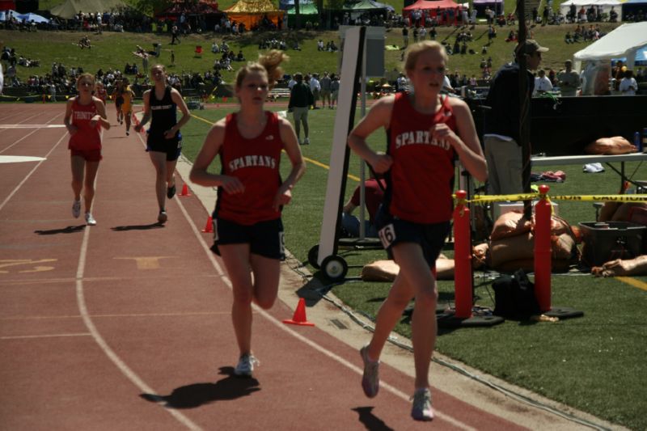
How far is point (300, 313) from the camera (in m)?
8.859
